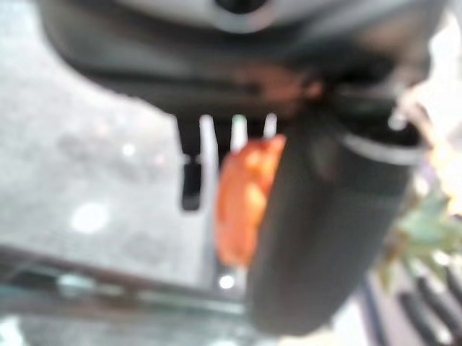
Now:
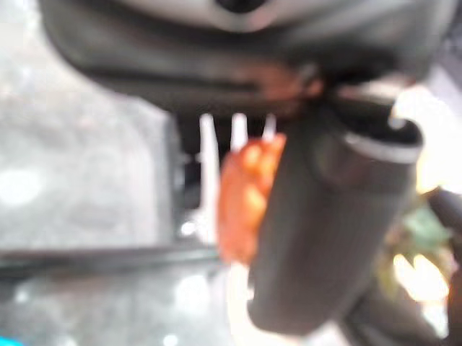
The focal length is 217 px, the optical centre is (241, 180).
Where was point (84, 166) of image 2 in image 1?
[145, 199]
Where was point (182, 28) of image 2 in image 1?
on the gripper
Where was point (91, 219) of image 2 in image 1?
[140, 251]
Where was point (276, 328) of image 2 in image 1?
on the gripper
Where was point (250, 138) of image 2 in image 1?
on the gripper
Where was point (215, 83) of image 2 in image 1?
on the gripper
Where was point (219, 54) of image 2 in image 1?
on the gripper
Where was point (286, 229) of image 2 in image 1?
on the gripper
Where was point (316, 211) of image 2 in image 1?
on the gripper
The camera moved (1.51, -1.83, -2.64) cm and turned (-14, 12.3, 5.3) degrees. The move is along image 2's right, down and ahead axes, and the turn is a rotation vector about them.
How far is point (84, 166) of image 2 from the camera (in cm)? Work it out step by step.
Same point in image 1: (145, 199)
Lens distortion: small
Corrected for the turn = (145, 199) rotated by (14, -12.3, -5.3) degrees = (82, 157)
Parallax in y = 157 − 166 = -9 px, too small to triangulate
Depth by eye ≈ 52.5 cm
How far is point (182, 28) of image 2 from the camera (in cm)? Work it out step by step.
Same point in image 1: it moves with the camera, so can't triangulate
Depth by eye ≈ 4.2 cm
